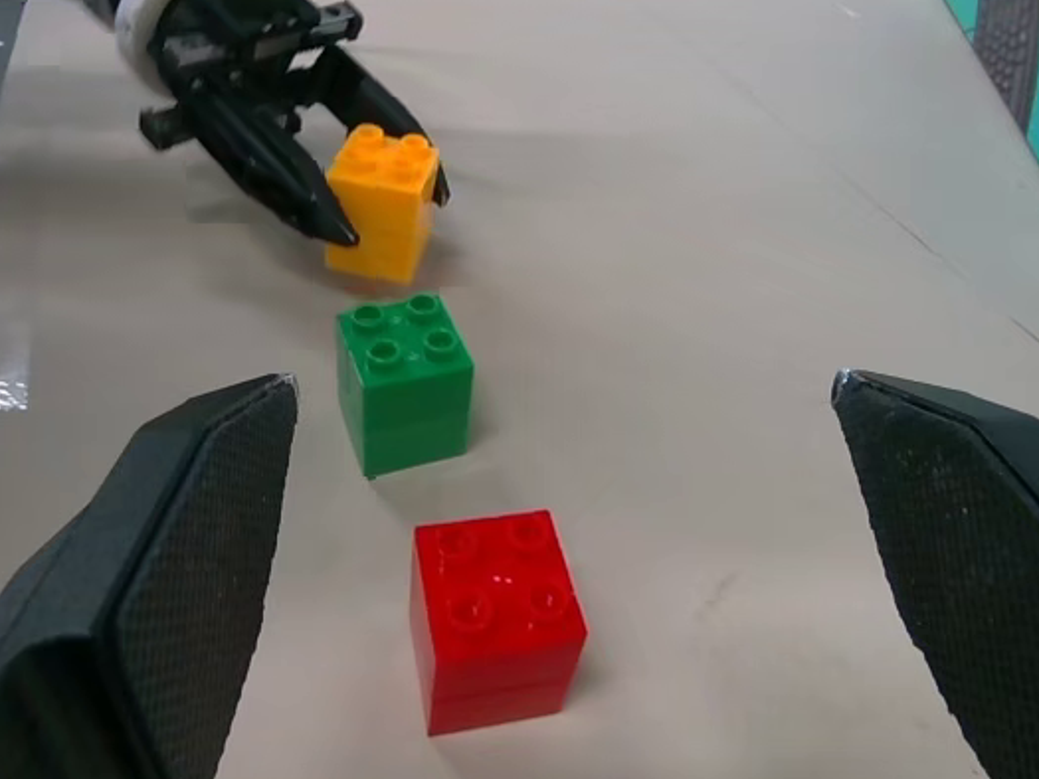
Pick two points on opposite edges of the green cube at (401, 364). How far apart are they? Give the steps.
True size ~ 4.5 cm
Opposite edges: (385, 306), (427, 460)
Apparent size = sqrt((427 - 385)**2 + (460 - 306)**2) = 160 px
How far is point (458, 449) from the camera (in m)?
0.225
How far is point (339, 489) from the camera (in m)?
0.215
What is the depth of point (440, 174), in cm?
28.0
